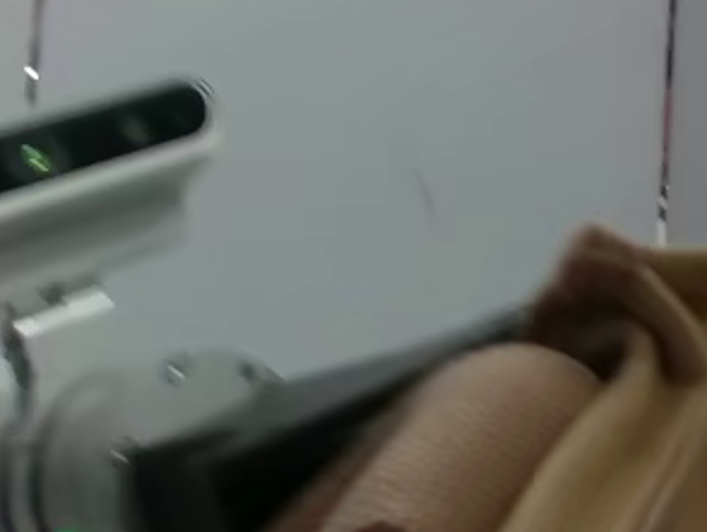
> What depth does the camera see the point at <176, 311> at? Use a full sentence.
The camera's distance to the point at <176, 311> comes out to 82.7 cm.
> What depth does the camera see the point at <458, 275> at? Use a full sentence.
The camera's distance to the point at <458, 275> comes out to 87.1 cm.
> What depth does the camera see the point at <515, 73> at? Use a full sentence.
The camera's distance to the point at <515, 73> comes out to 88.2 cm.
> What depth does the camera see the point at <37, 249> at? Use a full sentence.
The camera's distance to the point at <37, 249> comes out to 36.5 cm.
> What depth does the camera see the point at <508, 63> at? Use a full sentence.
The camera's distance to the point at <508, 63> comes out to 88.1 cm.
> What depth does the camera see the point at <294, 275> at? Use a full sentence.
The camera's distance to the point at <294, 275> comes out to 84.6 cm.
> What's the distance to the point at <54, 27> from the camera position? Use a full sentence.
From the lens, the point at <54, 27> is about 81.4 cm away.
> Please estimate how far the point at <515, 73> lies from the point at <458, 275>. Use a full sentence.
The 3D distance between the point at <515, 73> and the point at <458, 275> comes to 12.8 cm.
